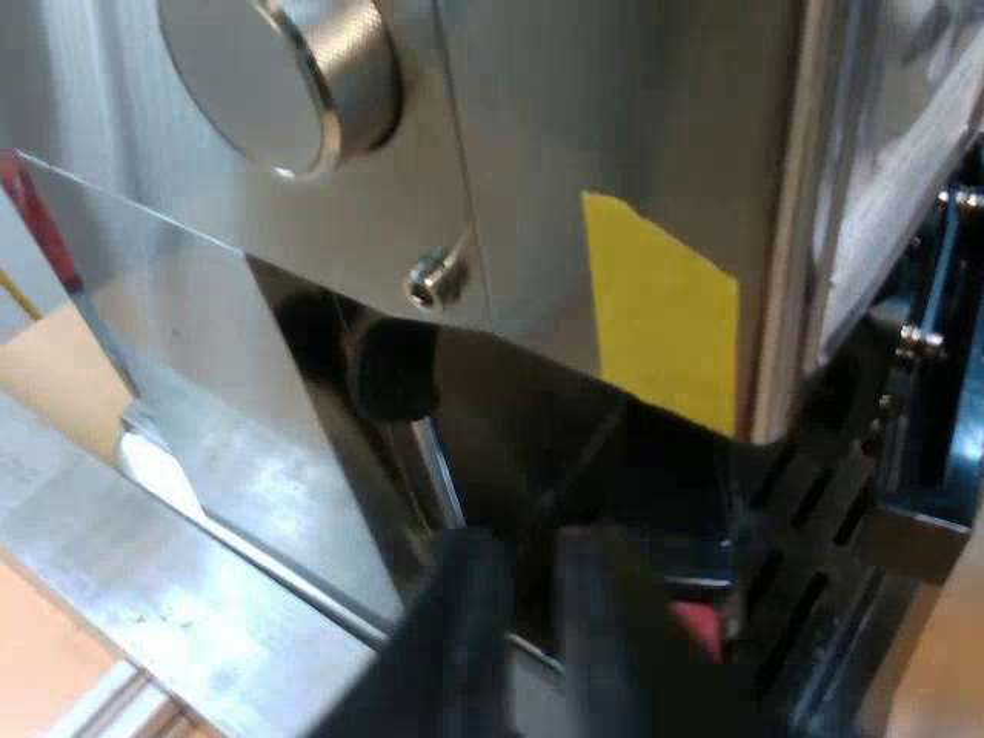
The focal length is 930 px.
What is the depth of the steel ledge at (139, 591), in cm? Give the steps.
True span ≈ 5.2 cm
Edge pixels: (108, 637), (188, 522)
Apparent span = sqrt((188 - 108)^2 + (637 - 522)^2) = 140 px
Distance = focal length * true span / apparent span = 930 * 5.2 / 140 = 34.5 cm
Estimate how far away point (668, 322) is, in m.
0.146
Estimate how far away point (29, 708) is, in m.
0.377
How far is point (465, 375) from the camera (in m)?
0.287
